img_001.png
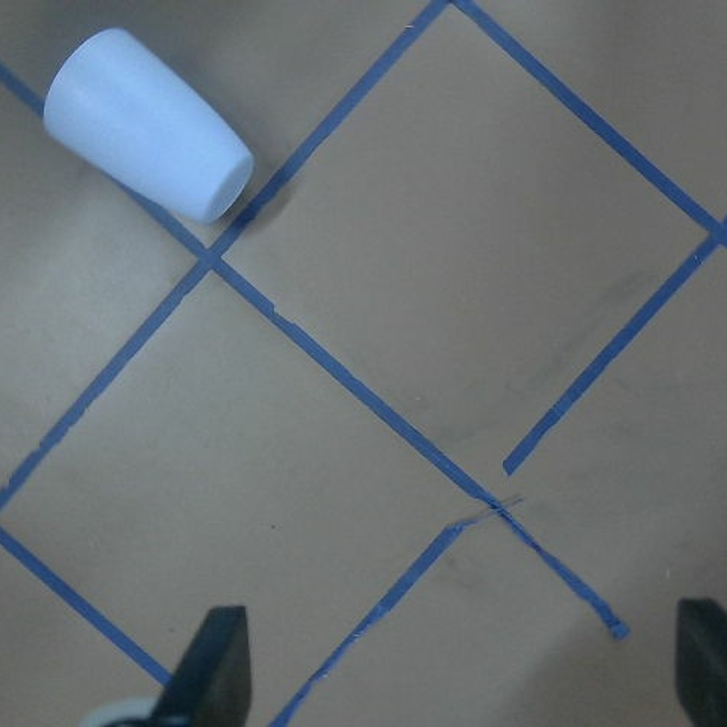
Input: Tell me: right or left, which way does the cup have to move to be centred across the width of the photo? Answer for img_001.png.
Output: right
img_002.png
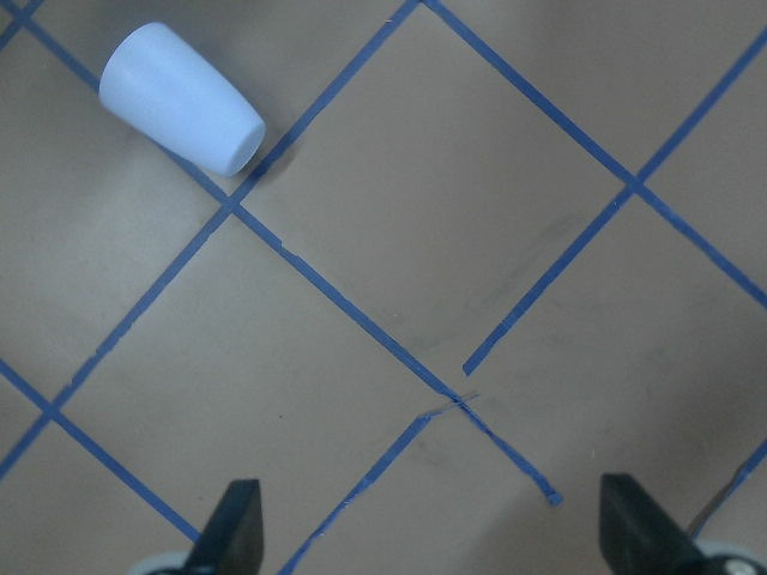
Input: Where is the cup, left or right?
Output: left
